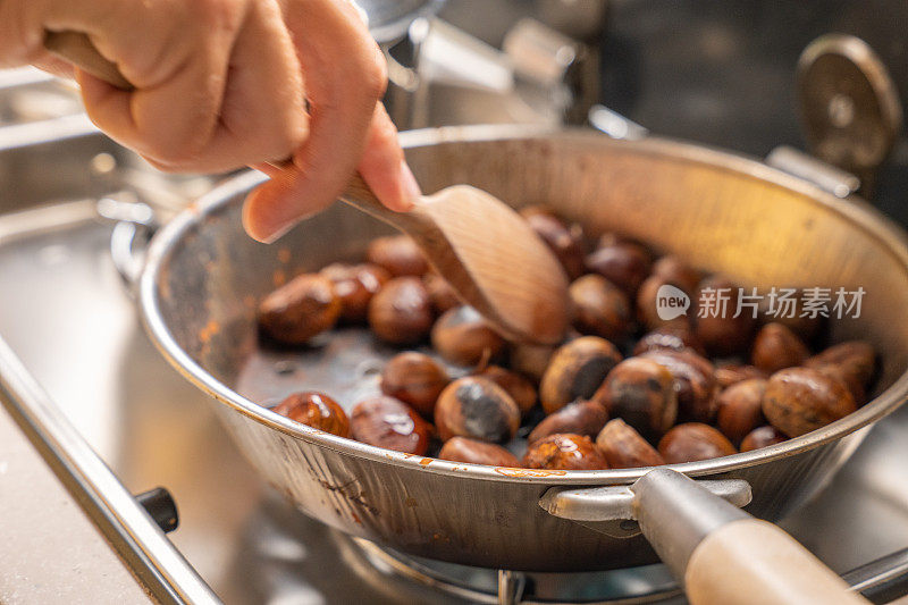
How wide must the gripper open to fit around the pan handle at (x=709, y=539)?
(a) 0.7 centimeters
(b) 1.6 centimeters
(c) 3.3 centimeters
c
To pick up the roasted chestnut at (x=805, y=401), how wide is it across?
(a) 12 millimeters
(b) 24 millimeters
b
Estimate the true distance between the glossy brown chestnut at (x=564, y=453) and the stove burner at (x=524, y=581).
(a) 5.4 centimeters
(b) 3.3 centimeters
a
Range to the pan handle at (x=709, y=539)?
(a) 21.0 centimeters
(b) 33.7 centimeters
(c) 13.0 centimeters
b
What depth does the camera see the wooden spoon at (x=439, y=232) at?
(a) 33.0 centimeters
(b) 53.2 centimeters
b
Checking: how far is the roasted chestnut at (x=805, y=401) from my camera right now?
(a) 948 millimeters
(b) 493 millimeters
b
